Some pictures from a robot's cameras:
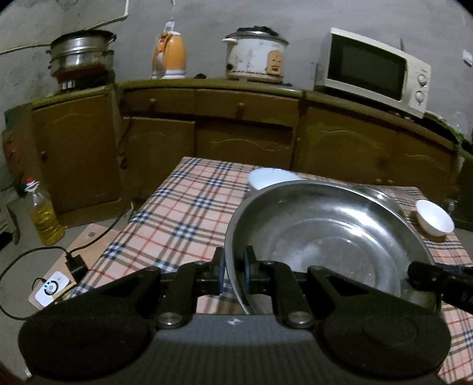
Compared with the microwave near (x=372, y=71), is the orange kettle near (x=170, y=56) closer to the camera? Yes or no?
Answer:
no
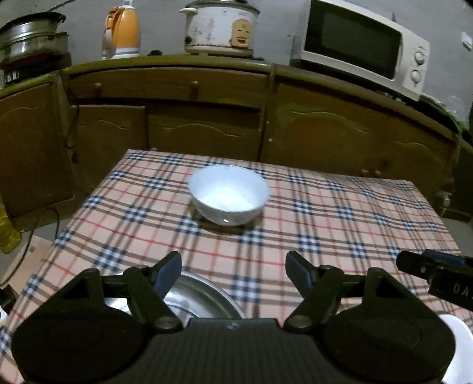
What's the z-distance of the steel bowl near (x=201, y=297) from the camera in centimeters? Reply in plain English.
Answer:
Depth: 23.9 cm.
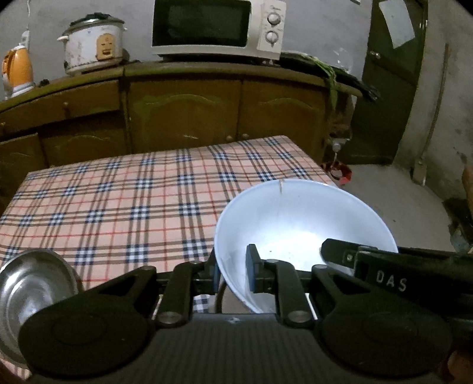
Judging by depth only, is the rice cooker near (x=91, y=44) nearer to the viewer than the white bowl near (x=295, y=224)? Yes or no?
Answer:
no
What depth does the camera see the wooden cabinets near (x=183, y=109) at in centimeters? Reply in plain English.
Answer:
Around 65.7 cm.
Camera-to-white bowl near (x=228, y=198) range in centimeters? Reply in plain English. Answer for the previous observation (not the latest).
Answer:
About 39.7 cm from the camera.
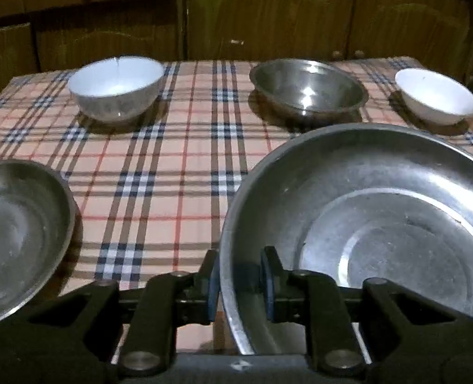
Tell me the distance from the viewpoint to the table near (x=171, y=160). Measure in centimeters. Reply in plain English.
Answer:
Its depth is about 38.1 cm.
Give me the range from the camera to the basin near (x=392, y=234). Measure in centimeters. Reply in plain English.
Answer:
Its depth is about 19.8 cm.
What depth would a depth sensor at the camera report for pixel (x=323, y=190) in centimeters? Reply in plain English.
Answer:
21.1 cm, roughly.
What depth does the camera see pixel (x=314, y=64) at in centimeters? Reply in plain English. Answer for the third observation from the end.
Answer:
About 61.1 cm from the camera.
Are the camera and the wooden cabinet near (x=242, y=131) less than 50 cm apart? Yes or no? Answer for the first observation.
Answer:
no
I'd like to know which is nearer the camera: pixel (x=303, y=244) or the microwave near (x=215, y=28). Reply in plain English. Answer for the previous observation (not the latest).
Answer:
Pretty sure it's pixel (x=303, y=244).
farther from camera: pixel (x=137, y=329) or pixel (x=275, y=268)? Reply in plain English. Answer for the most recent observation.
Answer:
The more distant is pixel (x=275, y=268).
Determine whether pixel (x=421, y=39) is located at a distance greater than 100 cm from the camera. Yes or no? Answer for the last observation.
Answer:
no
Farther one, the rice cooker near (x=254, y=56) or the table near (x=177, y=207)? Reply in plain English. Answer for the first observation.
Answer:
The rice cooker.
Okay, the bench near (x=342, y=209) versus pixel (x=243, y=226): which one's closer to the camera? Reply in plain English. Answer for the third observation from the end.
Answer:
That's pixel (x=243, y=226).
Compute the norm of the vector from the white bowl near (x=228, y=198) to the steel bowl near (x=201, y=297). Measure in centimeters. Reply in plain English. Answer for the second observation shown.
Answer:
That's roughly 19.4 cm.
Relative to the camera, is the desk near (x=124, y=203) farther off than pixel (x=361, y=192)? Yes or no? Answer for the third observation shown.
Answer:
no
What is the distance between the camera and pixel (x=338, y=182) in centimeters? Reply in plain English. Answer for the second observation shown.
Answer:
I'd estimate 53.9 cm.
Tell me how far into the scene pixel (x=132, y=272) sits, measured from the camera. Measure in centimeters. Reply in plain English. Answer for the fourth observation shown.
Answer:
I'd say 27.2 cm.
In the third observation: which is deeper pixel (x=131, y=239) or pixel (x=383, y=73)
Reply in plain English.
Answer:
Pixel (x=383, y=73), I'd say.
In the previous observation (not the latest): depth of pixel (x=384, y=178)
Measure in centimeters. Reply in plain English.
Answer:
160.3 cm, roughly.
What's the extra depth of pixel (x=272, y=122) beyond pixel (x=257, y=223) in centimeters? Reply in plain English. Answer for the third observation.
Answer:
I'd say 57.3 cm.
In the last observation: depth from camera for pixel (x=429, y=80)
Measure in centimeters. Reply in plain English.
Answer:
The camera is 52.0 cm from pixel (x=429, y=80).
